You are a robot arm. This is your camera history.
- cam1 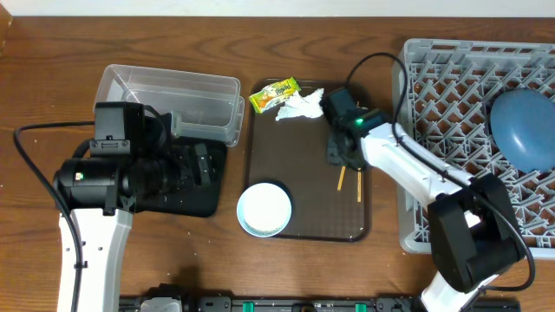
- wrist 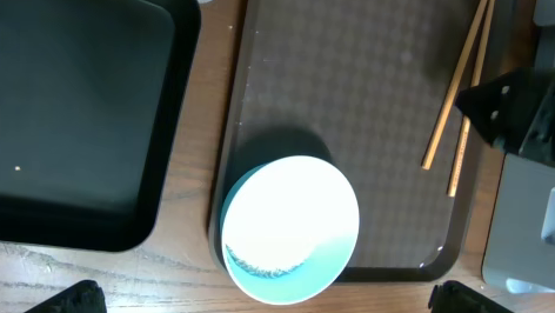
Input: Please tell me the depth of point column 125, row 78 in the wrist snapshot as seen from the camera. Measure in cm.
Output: 27.5cm
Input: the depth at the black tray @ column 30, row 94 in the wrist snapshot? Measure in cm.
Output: 25.1cm
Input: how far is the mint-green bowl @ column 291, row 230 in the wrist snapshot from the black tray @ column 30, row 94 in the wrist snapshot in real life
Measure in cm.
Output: 22.4cm
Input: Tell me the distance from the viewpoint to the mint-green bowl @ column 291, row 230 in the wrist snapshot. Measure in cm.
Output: 33.5cm
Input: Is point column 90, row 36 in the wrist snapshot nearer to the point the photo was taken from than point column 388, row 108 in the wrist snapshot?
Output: yes
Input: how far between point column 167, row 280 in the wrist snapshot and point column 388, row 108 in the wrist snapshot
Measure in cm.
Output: 25.9cm
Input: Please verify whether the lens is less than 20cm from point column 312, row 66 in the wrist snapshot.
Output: no
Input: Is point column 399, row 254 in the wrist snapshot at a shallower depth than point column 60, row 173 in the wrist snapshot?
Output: no
